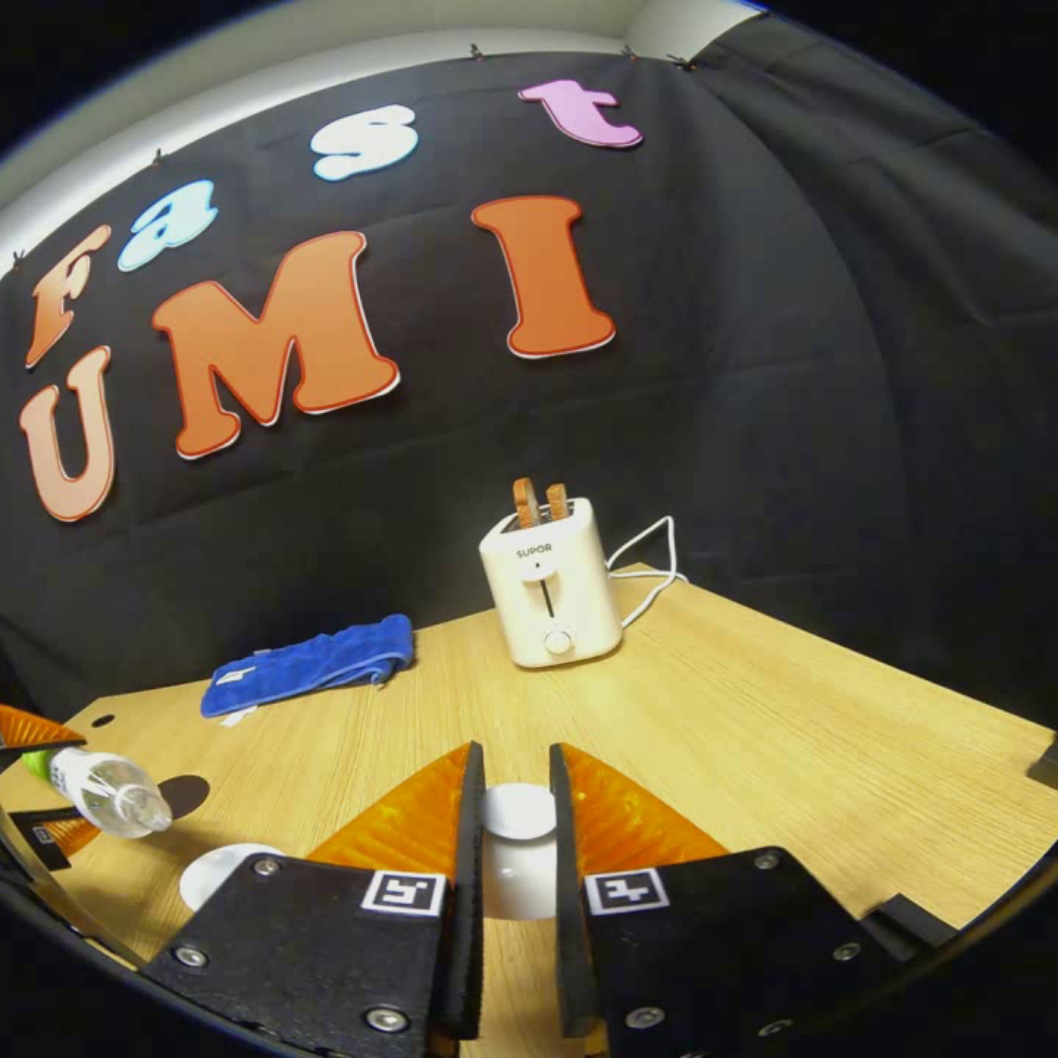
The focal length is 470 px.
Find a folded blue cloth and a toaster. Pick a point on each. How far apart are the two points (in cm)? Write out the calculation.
Folded blue cloth: at (312, 664), depth ≈ 57.0 cm
Toaster: at (553, 600), depth ≈ 43.3 cm
Gap in the image plane ≈ 32.6 cm
Depth gap = 57.0 - 43.3 = 13.7 cm
Total distance = √(gap in the image plane² + depth gap²) = √(32.6² + 13.7²) = 35.4 cm
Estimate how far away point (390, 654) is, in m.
0.544
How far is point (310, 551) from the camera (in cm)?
63.3
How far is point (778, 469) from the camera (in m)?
0.582
